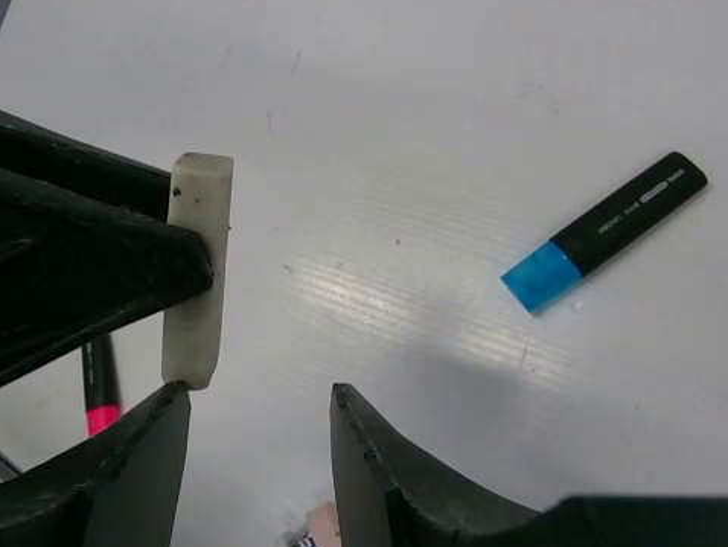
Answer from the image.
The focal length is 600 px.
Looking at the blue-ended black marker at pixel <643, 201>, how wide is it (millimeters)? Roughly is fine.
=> 25
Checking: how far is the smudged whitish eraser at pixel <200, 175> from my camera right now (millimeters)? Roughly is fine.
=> 126
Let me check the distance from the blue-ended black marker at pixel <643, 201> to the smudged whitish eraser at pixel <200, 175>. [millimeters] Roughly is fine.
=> 264
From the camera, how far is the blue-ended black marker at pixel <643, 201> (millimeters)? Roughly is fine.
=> 297
